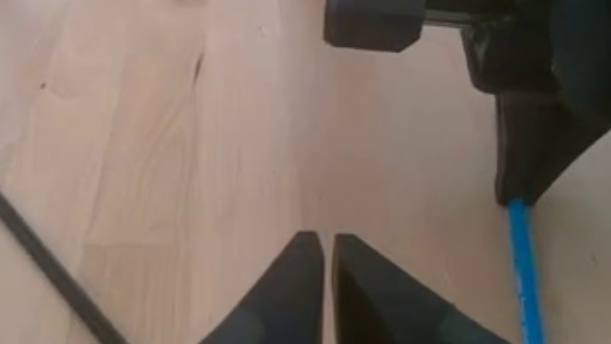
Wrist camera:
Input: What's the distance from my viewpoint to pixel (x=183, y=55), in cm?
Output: 33.9 cm
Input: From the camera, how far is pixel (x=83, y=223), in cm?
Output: 25.0 cm
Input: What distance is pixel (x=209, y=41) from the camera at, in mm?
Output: 349 mm
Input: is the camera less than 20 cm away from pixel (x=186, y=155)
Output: No
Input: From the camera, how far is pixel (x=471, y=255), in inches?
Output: 9.6 in
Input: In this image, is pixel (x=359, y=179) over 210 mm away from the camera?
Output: Yes
